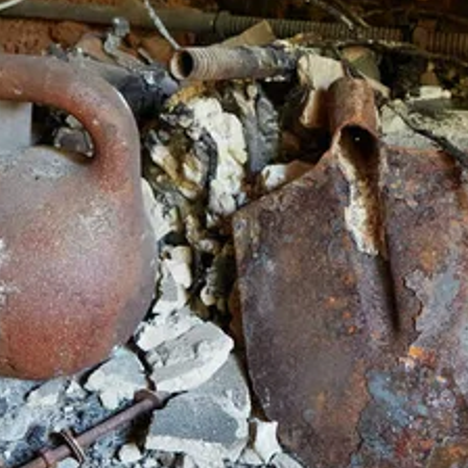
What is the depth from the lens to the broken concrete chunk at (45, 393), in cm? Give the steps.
Opposite edges: (25, 399), (65, 390)
True span parallel to the image plane ≈ 3.1 cm
Apparent span = √((65 - 25)² + (399 - 390)²) = 41 px
Focal length ≈ 810 px
Depth = focal length × true span / apparent span = 810 × 3.1 / 41 = 61.2 cm
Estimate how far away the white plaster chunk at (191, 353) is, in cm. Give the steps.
Opposite edges: (152, 382), (230, 336)
True span parallel to the image plane ≈ 6.9 cm
Apparent span = √((230 - 152)² + (382 - 336)²) = 91 px
Depth = focal length × true span / apparent span = 810 × 6.9 / 91 = 61.4 cm
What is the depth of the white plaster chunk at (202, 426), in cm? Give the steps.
Opposite edges: (150, 418), (247, 431)
True span parallel to the image plane ≈ 6.9 cm
Apparent span = √((247 - 150)² + (431 - 418)²) = 98 px
Depth = focal length × true span / apparent span = 810 × 6.9 / 98 = 57.0 cm
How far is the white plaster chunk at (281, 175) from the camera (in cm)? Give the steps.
Opposite edges: (258, 190), (312, 164)
True span parallel to the image plane ≈ 4.7 cm
Apparent span = √((312 - 258)² + (190 - 164)²) = 60 px
Depth = focal length × true span / apparent span = 810 × 4.7 / 60 = 63.5 cm
